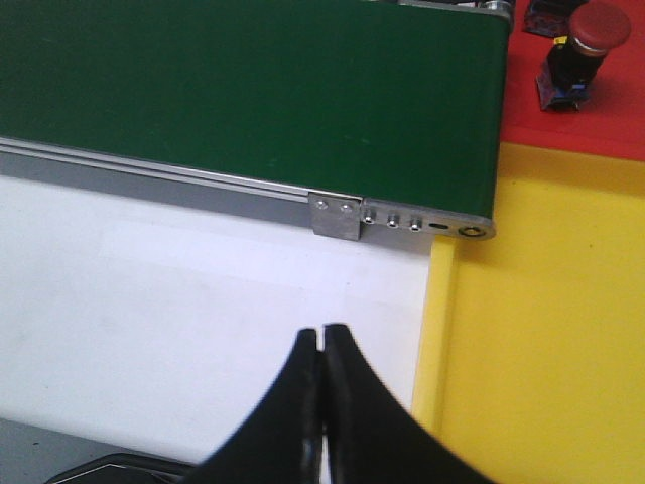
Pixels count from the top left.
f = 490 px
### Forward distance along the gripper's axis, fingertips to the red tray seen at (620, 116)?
280 millimetres forward.

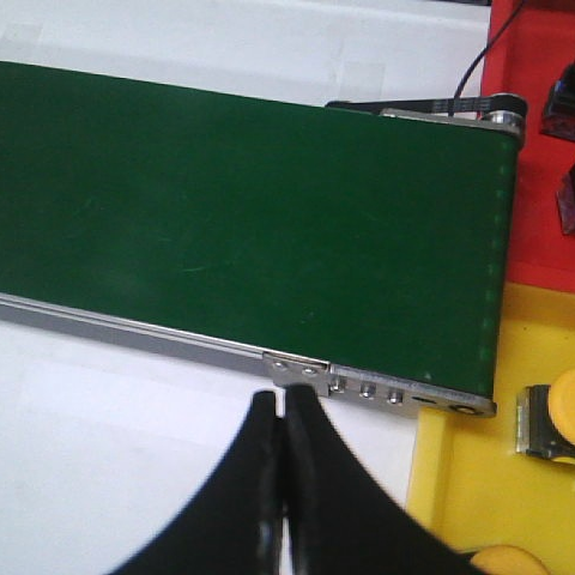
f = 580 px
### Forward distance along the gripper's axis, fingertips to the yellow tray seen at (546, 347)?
208 millimetres forward.

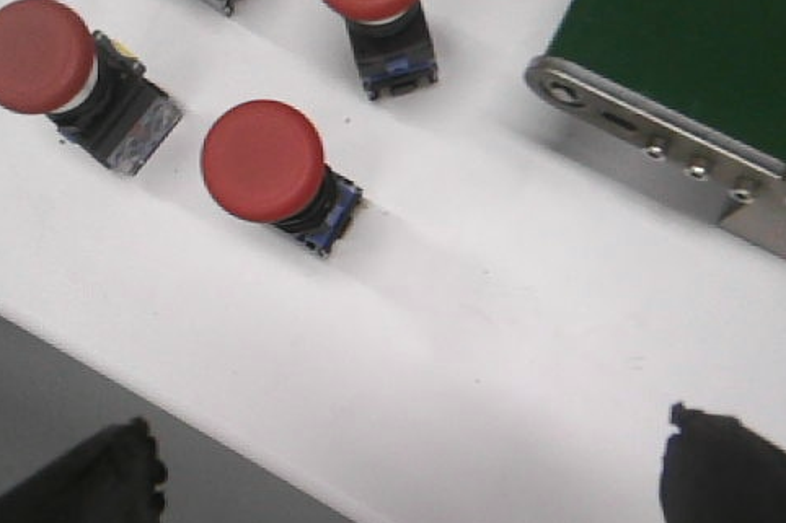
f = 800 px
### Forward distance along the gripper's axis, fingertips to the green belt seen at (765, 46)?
151 millimetres forward.

